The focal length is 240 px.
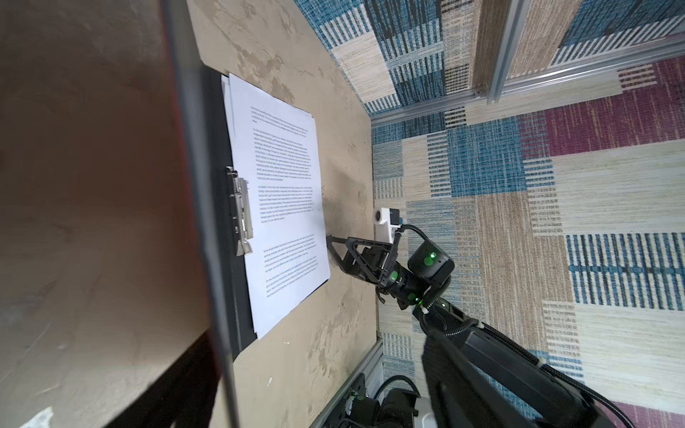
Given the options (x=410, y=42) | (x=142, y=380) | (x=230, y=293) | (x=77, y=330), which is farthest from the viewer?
(x=410, y=42)

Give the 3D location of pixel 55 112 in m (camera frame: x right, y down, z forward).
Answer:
(-0.183, -0.059, 0.158)

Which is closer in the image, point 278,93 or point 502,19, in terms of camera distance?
point 278,93

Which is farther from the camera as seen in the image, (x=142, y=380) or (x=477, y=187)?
(x=477, y=187)

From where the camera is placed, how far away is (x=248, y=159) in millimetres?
307

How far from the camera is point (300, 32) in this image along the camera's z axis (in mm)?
455

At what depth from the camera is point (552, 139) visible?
0.661 metres

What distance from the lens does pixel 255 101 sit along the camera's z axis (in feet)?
1.075

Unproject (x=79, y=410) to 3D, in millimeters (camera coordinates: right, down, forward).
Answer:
(-166, 125, 158)

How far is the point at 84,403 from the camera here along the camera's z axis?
0.160 meters

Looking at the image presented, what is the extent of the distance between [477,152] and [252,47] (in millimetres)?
696

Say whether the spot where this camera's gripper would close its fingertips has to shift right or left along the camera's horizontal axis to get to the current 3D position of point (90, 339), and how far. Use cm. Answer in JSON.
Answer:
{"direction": "left", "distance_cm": 16.5}

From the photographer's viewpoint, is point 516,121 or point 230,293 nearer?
point 230,293

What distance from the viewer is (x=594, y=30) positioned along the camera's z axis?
557 mm

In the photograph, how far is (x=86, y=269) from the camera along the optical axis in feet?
0.543

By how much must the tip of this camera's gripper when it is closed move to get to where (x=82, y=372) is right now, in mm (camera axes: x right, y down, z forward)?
(-166, 52, 67)

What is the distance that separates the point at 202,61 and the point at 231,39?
65mm

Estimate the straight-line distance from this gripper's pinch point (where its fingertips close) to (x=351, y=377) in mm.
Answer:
552

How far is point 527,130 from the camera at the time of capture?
69.0 centimetres

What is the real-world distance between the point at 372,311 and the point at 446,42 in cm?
69.4

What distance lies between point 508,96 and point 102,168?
0.931 m

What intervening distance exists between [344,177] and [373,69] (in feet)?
0.983

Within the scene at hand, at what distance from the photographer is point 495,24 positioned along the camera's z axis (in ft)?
1.771

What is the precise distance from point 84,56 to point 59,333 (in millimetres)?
179

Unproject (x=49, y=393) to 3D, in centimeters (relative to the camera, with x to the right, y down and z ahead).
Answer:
(-17.3, 10.7, 14.7)

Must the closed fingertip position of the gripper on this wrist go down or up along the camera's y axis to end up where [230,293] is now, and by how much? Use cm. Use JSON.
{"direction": "down", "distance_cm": 3.8}

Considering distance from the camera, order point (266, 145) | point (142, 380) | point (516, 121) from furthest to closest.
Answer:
1. point (516, 121)
2. point (266, 145)
3. point (142, 380)
